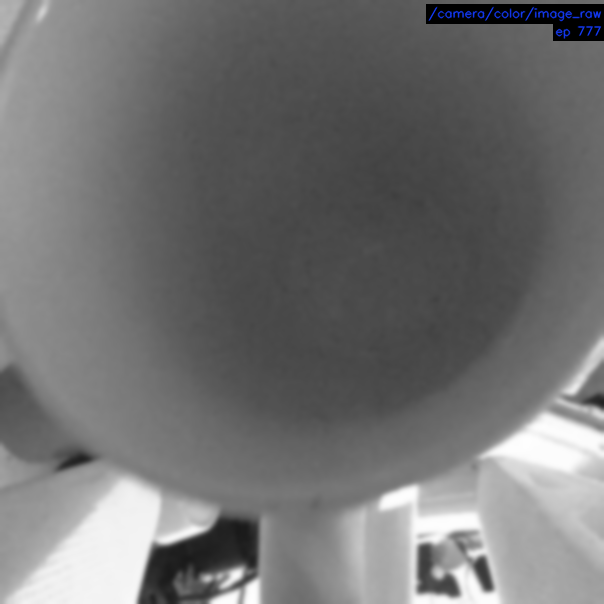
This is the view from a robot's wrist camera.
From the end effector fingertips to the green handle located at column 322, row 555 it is 0.03 metres.
